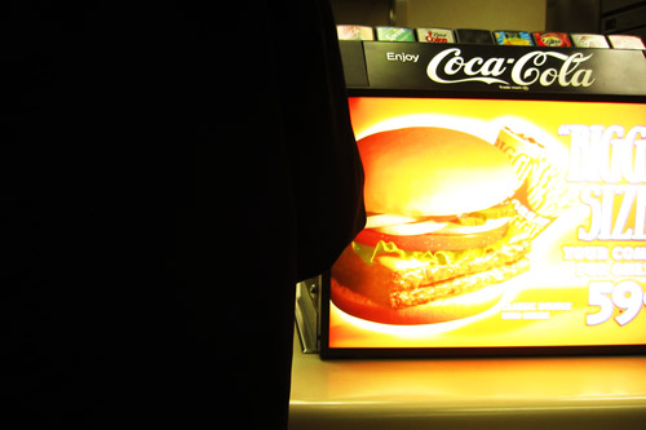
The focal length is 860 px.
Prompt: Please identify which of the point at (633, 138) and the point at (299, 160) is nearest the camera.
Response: the point at (299, 160)

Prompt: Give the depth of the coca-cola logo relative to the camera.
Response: 1.28 m

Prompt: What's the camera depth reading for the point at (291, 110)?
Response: 1.00 m

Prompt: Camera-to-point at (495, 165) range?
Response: 1.29 m

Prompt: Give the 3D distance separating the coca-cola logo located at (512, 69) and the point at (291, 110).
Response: 0.44 m

